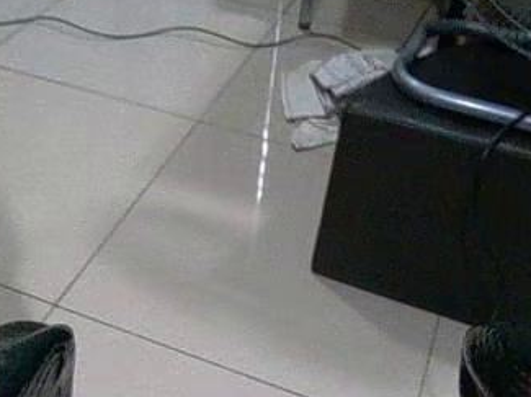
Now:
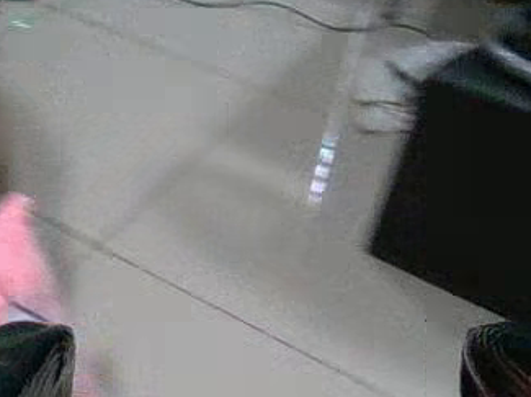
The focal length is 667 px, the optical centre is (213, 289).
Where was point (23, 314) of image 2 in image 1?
out of view
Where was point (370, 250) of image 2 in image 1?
[314, 269]
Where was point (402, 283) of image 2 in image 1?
[349, 298]
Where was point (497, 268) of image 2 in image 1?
[434, 275]
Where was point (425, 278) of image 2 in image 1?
[370, 290]
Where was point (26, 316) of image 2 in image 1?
out of view
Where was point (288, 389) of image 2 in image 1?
out of view
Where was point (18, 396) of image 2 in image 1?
on the gripper
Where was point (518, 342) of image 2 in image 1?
on the gripper
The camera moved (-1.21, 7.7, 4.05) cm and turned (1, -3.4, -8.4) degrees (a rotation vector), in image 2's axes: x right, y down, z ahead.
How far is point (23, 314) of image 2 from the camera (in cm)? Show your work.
Match in image 1: out of view, so can't triangulate
Depth by eye ≈ 49.8 cm
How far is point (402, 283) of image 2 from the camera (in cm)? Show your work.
Match in image 1: (349, 298)
Lens distortion: small
With the camera's turn undone = (349, 298) rotated by (-1, 3.4, 8.4) degrees = (387, 333)
Parallax in y = 333 - 283 = 50 px
Pixels from centre = 333 - 289 = 44 px
Depth = (focal length * move down - pixels from centre * move ahead) / parallax = (667 * 7.7 - 44 * 4.05) / 50 = (5135.9 - 178.2) / 50 = 4957.7 / 50 = 99.2 cm
